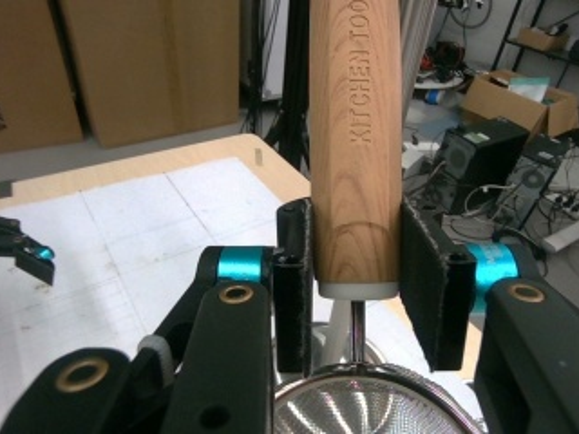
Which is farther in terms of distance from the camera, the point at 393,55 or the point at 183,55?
the point at 183,55

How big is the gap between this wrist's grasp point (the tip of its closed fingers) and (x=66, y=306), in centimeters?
44.2

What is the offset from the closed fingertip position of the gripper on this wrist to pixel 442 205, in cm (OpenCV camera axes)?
(66.5, -5.9, 159.7)

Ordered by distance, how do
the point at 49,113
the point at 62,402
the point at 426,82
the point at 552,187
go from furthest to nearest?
the point at 426,82 → the point at 552,187 → the point at 49,113 → the point at 62,402

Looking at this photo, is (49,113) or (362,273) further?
(49,113)

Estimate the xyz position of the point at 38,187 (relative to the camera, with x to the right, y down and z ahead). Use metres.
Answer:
(-0.389, -0.047, 0.635)

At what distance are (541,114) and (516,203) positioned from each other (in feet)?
2.78

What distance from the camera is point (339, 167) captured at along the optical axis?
9.8 centimetres

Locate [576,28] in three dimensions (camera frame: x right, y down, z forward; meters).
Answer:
(1.815, -1.199, 2.357)

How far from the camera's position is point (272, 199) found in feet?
2.09

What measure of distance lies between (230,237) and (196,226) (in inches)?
2.14

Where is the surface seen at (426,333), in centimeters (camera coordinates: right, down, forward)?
(2.9, 2.5, 8.2)

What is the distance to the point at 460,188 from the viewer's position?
1.60m

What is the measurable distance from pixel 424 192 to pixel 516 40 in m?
1.58

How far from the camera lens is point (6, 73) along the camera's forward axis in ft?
5.28

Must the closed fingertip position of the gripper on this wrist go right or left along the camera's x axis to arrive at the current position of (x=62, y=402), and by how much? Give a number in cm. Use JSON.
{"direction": "left", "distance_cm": 4.3}

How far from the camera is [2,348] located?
1.343 feet

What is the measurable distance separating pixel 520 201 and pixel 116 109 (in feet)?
5.88

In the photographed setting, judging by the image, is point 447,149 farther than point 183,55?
No

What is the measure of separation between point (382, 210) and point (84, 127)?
2177 mm

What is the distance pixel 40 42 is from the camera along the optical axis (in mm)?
1609

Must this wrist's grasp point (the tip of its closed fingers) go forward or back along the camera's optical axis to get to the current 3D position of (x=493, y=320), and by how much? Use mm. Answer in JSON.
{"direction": "back", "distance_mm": 46}

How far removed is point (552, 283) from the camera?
1437 mm

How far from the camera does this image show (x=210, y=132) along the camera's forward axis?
82.75 inches

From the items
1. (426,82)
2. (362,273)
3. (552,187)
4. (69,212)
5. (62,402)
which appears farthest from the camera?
(426,82)

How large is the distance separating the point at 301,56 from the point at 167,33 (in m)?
0.74

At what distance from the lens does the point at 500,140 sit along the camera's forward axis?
1531 mm
